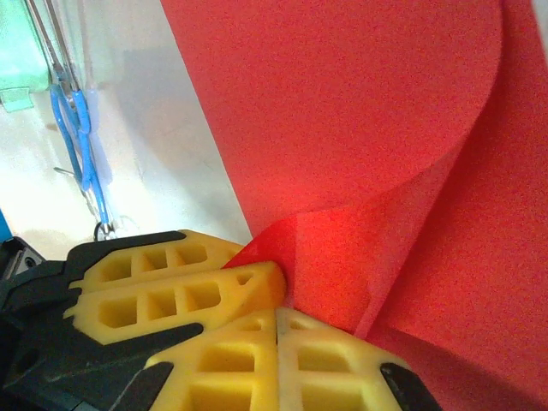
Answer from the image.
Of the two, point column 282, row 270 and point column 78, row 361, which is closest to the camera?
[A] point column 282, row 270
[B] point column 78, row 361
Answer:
[B] point column 78, row 361
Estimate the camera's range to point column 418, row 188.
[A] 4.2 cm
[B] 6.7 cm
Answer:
[B] 6.7 cm
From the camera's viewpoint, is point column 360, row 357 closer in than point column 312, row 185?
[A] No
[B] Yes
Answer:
[B] Yes
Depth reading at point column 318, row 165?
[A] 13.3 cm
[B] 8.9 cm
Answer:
[B] 8.9 cm
